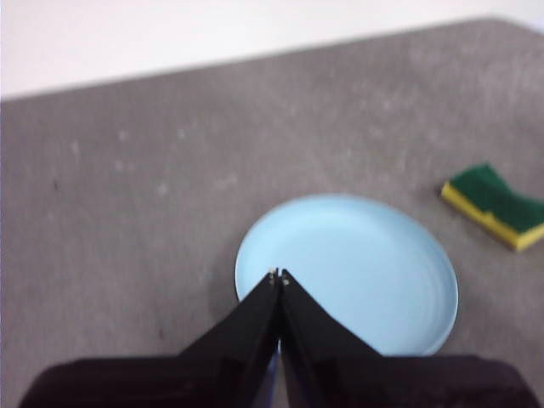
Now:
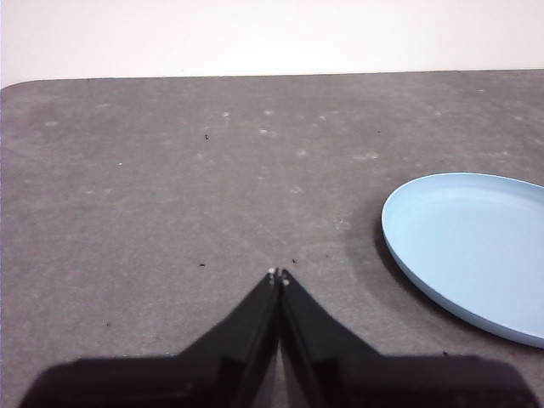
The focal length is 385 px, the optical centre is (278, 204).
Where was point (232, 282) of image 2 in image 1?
hidden
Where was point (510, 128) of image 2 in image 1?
[354, 121]
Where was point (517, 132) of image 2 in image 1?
[360, 124]
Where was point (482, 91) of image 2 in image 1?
[332, 73]
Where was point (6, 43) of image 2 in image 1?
out of view
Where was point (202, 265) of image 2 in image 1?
hidden
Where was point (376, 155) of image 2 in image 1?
[236, 179]
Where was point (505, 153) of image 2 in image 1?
[349, 154]
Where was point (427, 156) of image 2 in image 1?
[282, 171]
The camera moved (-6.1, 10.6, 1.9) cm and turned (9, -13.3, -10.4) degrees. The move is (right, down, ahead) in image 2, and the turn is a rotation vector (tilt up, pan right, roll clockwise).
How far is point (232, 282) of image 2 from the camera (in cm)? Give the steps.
In image 1: hidden, so can't triangulate
Depth by eye ≈ 29.0 cm
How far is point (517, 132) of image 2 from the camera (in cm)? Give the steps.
In image 1: (360, 124)
Lens distortion: small
Without the rotation = (360, 124) rotated by (-9, 13.3, 10.4) degrees = (466, 207)
Disparity in y = 207 − 132 = 75 px
Pixels from centre = 207 − 204 = 3 px
Depth = (focal length × move down − pixels from centre × move ahead) / disparity = (385 × 10.6 − 3 × 1.9) / 75 = (4081 − 5.7) / 75 = 4075.3 / 75 = 54.3 cm
